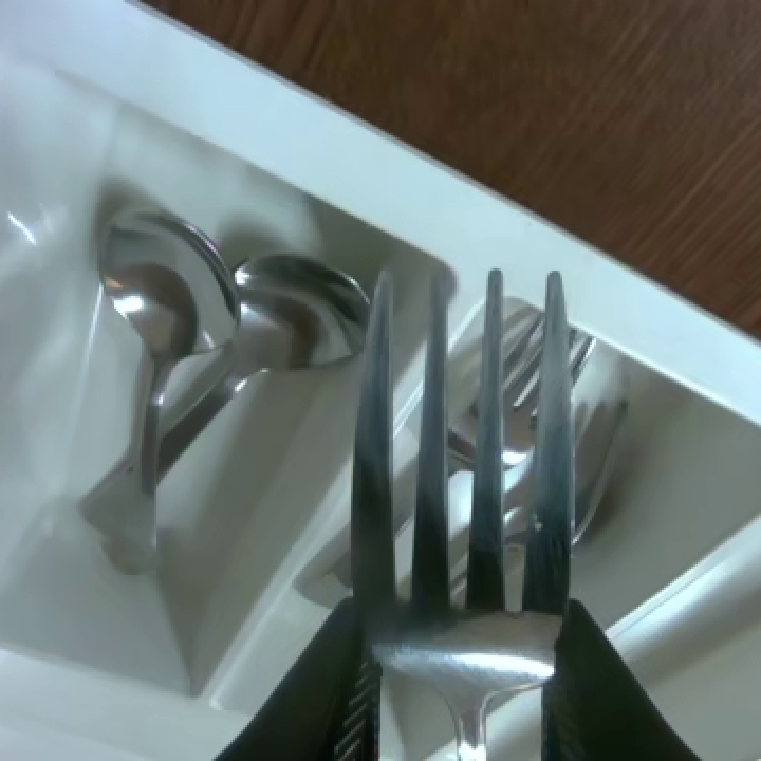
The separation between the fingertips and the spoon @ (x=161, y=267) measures 13 centimetres.
